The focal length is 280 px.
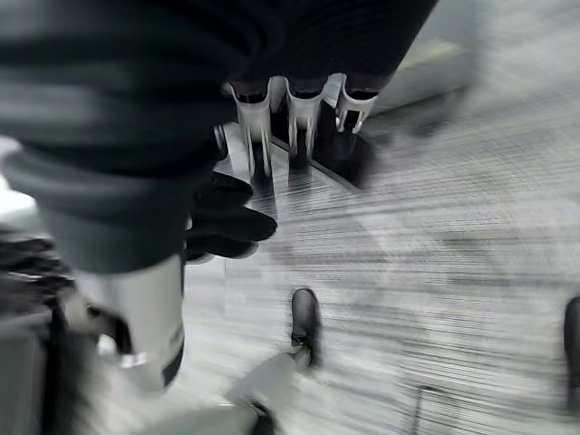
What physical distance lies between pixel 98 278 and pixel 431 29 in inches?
17.24

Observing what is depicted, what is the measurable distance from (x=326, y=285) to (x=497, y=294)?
290 mm

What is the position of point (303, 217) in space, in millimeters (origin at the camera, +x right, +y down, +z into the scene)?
(62, -28, 655)

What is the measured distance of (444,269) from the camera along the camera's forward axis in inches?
19.98

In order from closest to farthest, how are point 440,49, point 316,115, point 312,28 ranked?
point 312,28 → point 316,115 → point 440,49

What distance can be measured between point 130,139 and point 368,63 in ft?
0.219

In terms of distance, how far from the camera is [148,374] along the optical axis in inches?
3.74

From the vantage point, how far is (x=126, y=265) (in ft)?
0.222

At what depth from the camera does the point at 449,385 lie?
488 millimetres

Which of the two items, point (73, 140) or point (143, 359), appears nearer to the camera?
point (73, 140)

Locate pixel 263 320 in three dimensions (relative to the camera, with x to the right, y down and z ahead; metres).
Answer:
(-0.031, 0.215, 0.680)

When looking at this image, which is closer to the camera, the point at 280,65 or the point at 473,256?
the point at 280,65

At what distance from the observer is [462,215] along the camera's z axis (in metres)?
0.501

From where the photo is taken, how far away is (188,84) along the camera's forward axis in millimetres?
54

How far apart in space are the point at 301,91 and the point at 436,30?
0.342 m

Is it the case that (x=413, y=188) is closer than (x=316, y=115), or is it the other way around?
(x=316, y=115)

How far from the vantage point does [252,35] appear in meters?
0.059

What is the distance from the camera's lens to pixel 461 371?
0.482 meters

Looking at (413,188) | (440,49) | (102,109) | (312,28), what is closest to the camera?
(102,109)

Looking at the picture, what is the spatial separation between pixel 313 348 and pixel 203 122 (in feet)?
2.042

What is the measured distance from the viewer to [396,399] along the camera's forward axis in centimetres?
52.3

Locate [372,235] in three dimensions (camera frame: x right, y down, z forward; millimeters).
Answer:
(193, 10, 570)

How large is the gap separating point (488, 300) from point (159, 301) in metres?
0.559
